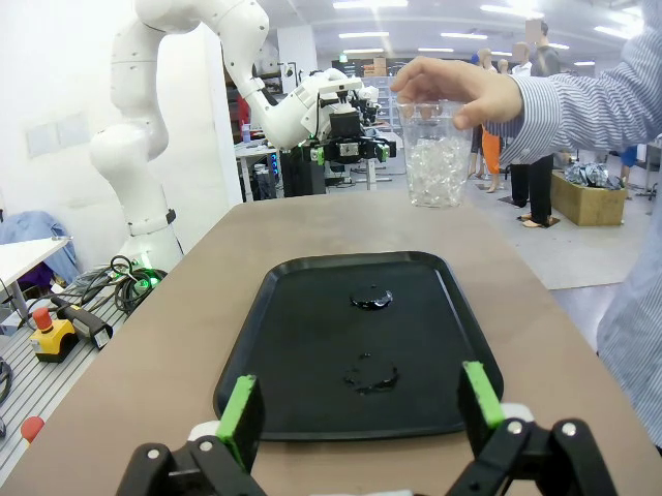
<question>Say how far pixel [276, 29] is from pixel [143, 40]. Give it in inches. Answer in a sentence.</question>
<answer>As the crow flies, pixel [276, 29] to pixel [143, 40] is 212.0 in.</answer>
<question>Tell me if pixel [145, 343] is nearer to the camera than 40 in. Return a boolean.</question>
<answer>true</answer>
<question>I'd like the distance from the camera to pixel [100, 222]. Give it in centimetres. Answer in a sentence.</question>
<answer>The depth of pixel [100, 222] is 207.9 cm.</answer>
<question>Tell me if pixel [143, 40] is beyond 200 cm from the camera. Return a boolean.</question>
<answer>false</answer>
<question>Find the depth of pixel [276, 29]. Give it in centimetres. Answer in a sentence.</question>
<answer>The distance between the lens and pixel [276, 29] is 505.5 cm.</answer>
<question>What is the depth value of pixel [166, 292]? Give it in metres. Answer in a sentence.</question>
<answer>Relative to the camera, pixel [166, 292] sits at a depth of 0.554 m.</answer>
